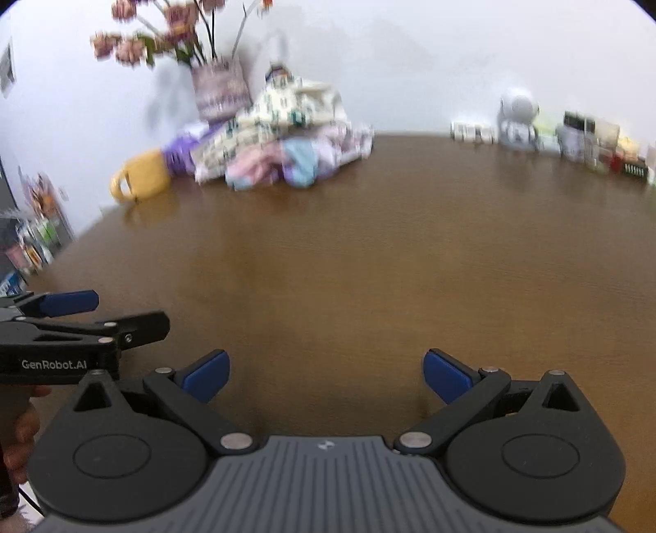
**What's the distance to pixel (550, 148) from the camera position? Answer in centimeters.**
It's roughly 48.1 centimeters from the lens.

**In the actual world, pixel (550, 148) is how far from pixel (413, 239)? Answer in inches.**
My estimate is 19.5 inches.

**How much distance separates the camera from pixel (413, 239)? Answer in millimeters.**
It's roughly 289 millimeters from the lens.

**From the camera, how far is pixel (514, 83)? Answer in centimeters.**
47.8 centimeters or so.

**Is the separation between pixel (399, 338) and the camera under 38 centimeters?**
Yes

